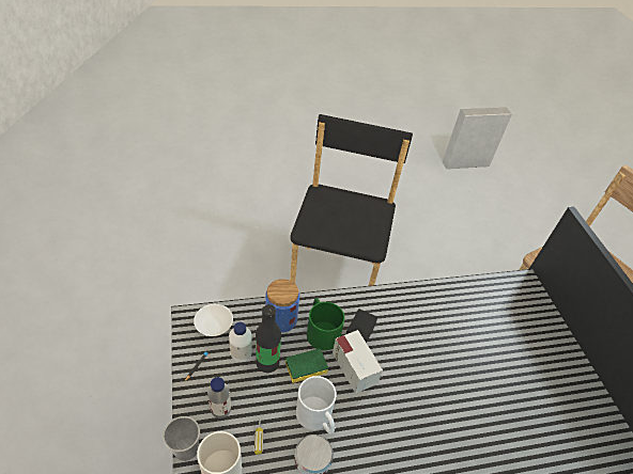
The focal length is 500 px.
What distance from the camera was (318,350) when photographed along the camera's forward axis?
1254mm

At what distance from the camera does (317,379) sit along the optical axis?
1125mm

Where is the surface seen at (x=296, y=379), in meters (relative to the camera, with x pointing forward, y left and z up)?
(1.204, 0.049, -0.356)

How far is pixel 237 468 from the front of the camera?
99.7 centimetres

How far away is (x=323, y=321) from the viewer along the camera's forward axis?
1.345 m

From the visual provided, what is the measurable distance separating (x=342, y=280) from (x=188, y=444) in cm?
165.7

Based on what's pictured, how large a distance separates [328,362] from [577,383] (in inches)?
25.87

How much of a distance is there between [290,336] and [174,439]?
38.5cm

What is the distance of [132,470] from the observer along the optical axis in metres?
1.902

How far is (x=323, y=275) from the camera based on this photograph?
105.43 inches

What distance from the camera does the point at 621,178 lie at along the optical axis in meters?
2.155

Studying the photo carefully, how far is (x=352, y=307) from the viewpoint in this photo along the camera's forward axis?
1.390 m

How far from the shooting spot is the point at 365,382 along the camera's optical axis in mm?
1185

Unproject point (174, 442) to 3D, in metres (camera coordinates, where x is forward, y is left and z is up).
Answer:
(1.071, 0.314, -0.459)

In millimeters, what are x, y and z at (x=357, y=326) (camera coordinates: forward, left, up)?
(1300, -109, -240)
